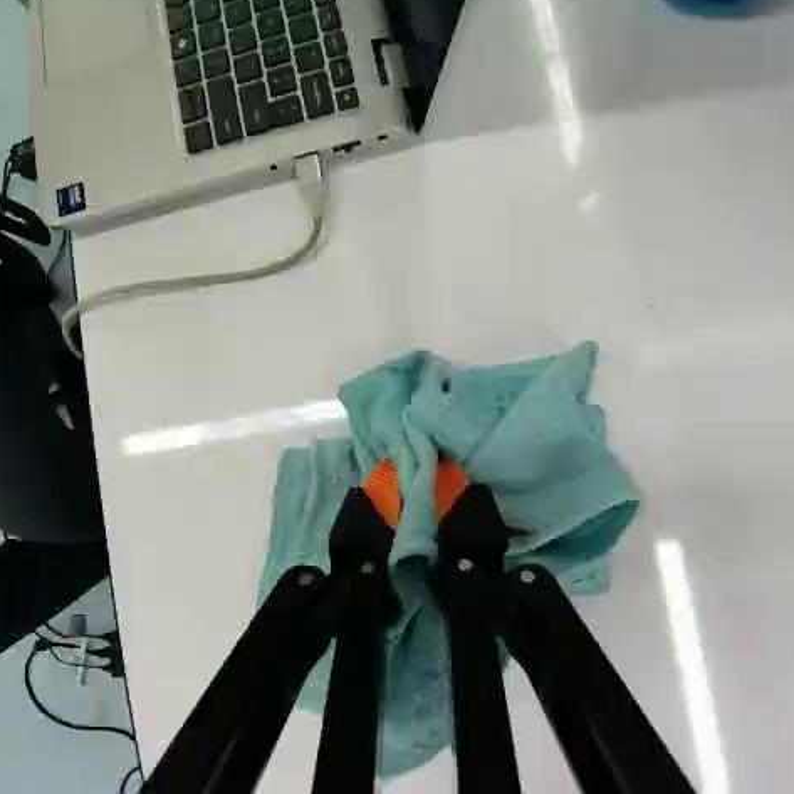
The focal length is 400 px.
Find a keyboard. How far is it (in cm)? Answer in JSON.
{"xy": [261, 54], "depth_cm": 22.9}
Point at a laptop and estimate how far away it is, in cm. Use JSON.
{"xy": [180, 96], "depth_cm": 23.0}
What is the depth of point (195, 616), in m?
0.22
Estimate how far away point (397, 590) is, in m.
0.12
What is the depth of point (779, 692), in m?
0.19
